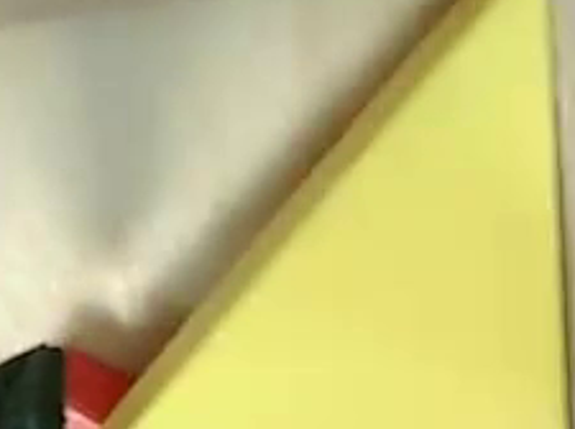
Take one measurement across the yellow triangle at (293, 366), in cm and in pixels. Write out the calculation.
True size ≈ 4.4 cm
Opposite edges: (147, 372), (566, 355)
Apparent size = √((566 − 147)² + (372 − 355)²) = 419 px
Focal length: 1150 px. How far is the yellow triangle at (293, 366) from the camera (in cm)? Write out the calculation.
Depth = focal length × true size / apparent size = 1150 × 4.4 / 419 = 12.1 cm
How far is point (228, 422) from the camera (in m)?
0.123
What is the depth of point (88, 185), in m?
0.124
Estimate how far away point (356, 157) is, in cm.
10.9
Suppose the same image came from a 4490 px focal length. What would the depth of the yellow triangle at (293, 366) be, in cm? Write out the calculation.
Depth = focal length × true size / apparent size = 4490 × 4.4 / 419 = 47.2 cm
